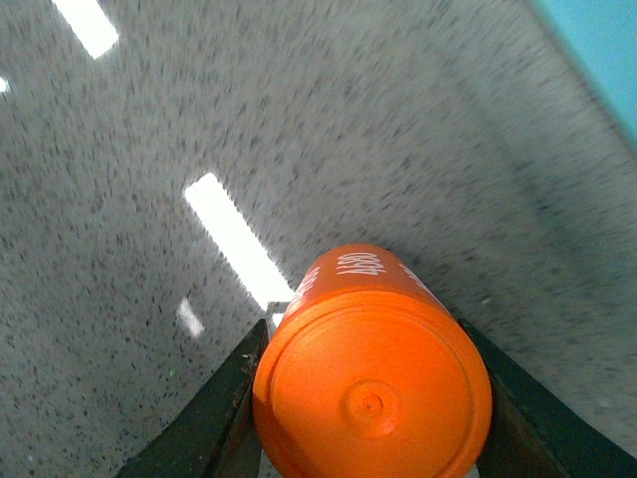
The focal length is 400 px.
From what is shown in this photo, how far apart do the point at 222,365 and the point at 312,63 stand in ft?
0.473

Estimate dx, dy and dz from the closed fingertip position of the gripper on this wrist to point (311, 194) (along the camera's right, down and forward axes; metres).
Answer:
(-0.011, -0.044, 0.077)

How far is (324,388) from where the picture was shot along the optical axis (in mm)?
73

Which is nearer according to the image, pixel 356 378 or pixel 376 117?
pixel 356 378

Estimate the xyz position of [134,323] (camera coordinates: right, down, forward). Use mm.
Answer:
(-86, 37, 183)

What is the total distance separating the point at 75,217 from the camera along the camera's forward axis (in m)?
0.185

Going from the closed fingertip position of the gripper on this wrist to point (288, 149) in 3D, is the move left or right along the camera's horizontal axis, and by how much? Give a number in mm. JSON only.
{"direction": "left", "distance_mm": 22}

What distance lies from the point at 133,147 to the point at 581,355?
8.68 inches

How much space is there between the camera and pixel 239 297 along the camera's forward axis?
0.590 ft

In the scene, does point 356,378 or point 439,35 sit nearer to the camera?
point 356,378

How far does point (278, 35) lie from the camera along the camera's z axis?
0.177 meters

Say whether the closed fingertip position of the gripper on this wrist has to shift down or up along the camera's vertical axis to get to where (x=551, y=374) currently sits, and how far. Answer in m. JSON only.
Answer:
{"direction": "down", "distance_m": 0.035}

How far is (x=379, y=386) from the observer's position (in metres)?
0.072

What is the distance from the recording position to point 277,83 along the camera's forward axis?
0.178m

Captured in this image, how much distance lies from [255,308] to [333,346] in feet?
0.366

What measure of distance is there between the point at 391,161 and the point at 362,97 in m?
0.032

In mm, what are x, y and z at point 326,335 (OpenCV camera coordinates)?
(1, 17, 73)

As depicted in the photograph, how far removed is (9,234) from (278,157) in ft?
0.441

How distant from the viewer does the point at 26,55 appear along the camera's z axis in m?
0.186

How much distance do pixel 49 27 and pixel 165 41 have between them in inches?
2.26

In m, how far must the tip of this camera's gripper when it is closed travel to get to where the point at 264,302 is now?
0.085

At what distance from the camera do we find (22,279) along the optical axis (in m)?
0.187

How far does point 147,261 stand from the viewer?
0.600 feet

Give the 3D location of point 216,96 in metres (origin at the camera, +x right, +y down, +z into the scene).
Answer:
(-0.047, -0.067, 0.180)
